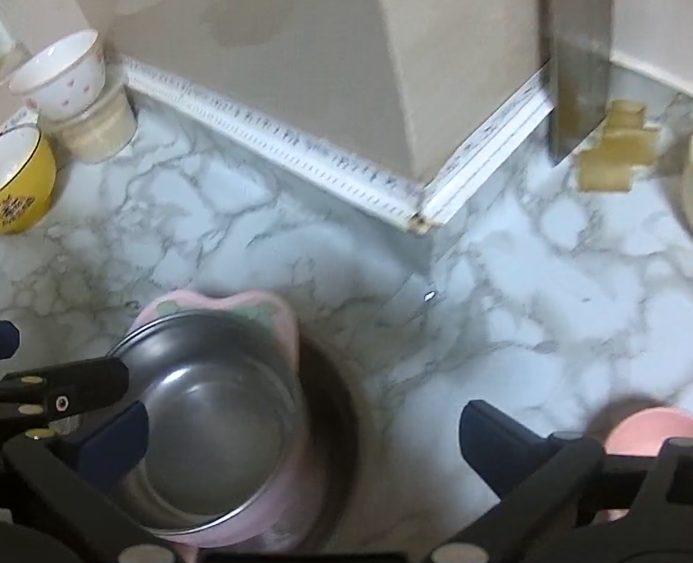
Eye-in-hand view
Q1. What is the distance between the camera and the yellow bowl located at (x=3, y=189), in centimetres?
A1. I'd estimate 42.5 cm.

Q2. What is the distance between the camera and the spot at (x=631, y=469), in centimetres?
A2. I'd estimate 8.2 cm.

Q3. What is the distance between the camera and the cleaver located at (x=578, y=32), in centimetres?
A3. I'd estimate 32.0 cm.

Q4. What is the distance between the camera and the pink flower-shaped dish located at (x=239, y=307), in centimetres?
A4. I'd estimate 29.1 cm.

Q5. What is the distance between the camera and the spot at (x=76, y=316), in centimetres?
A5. I'd estimate 41.0 cm.

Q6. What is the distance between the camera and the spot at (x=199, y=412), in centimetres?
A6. I'd estimate 28.3 cm.

